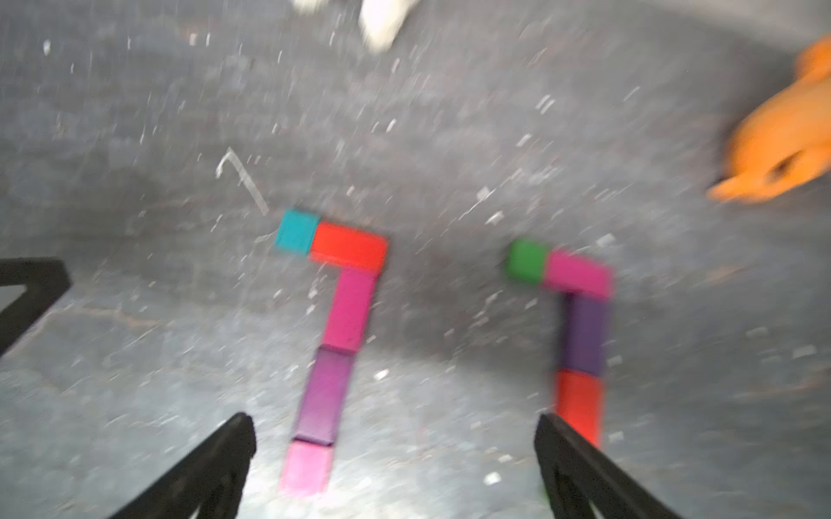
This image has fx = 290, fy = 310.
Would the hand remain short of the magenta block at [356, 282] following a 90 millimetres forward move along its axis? yes
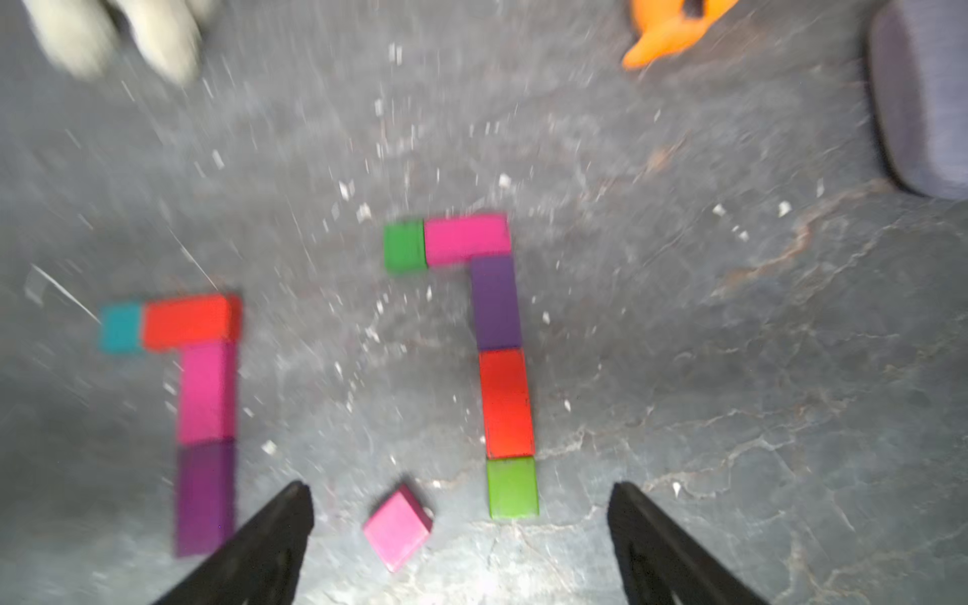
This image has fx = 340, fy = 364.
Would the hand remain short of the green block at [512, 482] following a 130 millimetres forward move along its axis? no
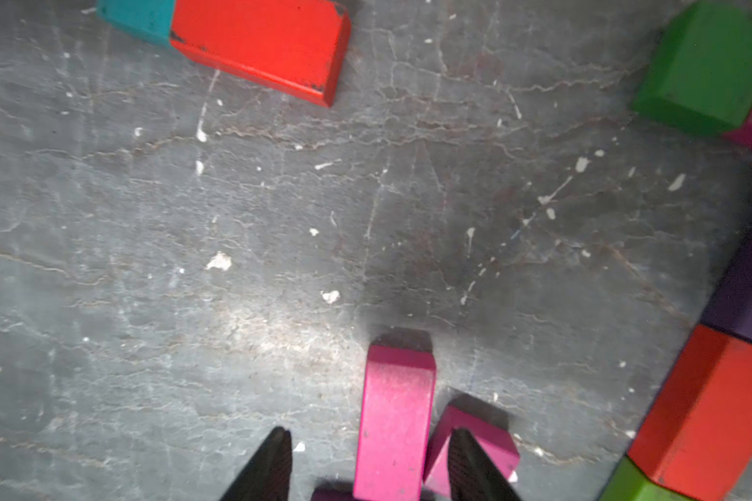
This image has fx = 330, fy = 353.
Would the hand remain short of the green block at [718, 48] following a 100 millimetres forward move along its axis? no
